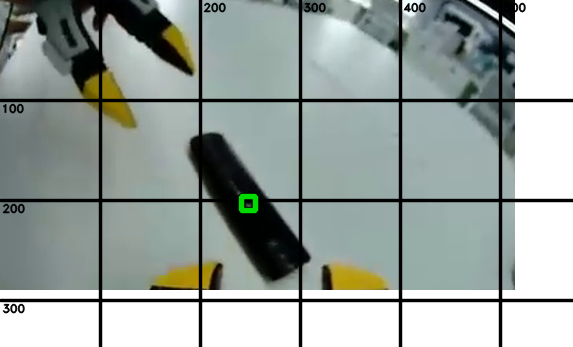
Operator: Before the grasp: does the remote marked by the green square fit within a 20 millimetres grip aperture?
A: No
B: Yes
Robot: A: No
